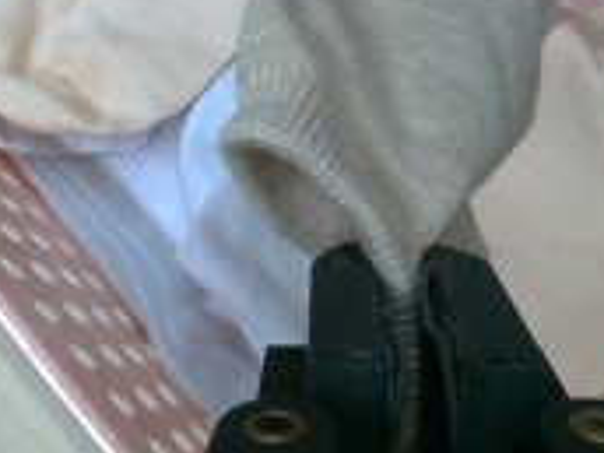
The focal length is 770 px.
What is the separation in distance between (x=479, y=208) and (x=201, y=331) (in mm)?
96

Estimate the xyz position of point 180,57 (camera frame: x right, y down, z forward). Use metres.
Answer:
(-0.039, -0.054, 0.251)

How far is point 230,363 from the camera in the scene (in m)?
0.24

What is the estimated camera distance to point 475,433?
74 mm

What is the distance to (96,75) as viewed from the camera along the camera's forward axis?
24.8 cm

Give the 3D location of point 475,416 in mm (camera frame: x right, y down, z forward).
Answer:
(17, 19, 73)

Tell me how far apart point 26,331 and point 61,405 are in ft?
0.29

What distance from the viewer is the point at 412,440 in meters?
0.09

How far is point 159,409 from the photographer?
7.88 inches

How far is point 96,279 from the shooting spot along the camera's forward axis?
243mm

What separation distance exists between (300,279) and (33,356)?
0.08 m

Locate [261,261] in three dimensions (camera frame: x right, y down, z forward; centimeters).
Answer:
(-1.2, 1.1, 22.6)

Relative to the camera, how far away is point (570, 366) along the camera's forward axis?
0.23m

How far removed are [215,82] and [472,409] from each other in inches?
7.65

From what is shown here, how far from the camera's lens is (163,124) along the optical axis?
0.839ft

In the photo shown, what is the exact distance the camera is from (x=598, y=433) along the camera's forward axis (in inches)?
2.67

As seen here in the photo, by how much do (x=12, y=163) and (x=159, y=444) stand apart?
0.411 ft

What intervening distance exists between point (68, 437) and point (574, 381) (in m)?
0.17
